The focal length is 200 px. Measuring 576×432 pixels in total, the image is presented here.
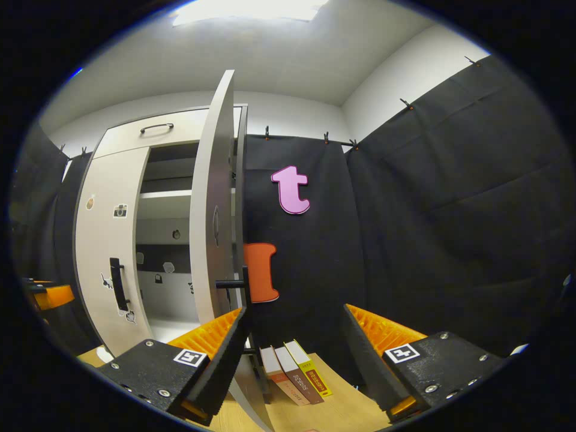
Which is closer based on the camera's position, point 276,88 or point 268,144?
point 268,144

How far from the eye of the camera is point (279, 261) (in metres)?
0.823

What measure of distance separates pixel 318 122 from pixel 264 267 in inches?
62.77

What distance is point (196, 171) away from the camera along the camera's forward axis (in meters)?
0.166

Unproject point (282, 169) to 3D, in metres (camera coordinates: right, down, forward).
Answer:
(-0.026, -0.267, 0.949)

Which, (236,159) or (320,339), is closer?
(236,159)

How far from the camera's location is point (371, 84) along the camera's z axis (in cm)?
123.3

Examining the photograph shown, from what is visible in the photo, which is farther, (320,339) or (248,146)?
(248,146)

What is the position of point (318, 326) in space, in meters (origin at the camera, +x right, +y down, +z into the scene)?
(0.137, 0.579, 0.744)

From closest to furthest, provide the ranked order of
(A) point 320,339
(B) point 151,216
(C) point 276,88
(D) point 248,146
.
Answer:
(B) point 151,216, (A) point 320,339, (D) point 248,146, (C) point 276,88

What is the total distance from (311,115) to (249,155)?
1154 mm

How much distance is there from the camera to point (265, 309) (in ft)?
2.447

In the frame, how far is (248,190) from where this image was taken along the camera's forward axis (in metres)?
0.878

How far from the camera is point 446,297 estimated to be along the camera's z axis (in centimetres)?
44.4

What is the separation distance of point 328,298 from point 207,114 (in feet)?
2.890

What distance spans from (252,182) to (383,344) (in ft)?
2.921

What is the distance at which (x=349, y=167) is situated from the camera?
107.5 centimetres

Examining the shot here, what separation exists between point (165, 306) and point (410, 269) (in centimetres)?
97.7

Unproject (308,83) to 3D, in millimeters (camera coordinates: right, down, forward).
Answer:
(199, -1538, 1504)

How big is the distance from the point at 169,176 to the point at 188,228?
23.3cm

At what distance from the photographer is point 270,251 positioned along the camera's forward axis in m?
0.827

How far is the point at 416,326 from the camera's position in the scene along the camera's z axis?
0.518 meters

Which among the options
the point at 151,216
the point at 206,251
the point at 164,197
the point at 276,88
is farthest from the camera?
the point at 276,88
